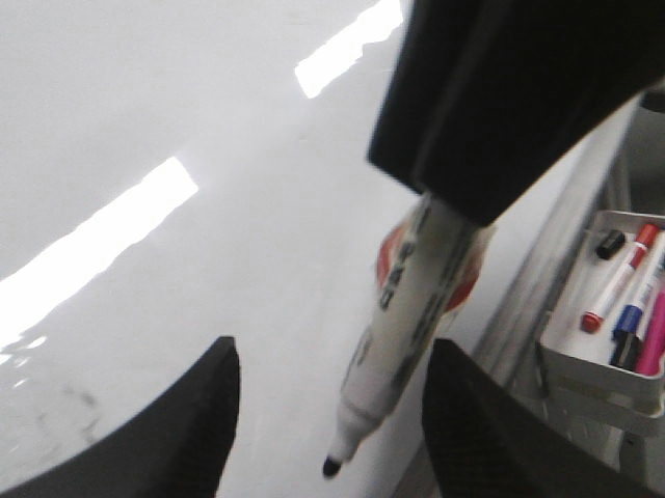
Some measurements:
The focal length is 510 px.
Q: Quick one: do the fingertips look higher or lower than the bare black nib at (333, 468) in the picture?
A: Higher
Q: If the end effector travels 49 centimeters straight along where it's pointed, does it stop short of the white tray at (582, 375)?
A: No
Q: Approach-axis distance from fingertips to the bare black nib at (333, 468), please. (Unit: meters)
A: 0.022 meters
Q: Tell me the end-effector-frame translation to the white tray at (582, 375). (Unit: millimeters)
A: Right by 195 millimeters, down by 173 millimeters and forward by 233 millimeters
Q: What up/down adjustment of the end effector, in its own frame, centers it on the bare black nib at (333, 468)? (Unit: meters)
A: Down by 0.050 meters
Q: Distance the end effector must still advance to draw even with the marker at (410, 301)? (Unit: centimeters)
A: 1.3 centimeters
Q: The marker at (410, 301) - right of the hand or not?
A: Yes
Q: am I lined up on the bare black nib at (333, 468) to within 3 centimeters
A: No
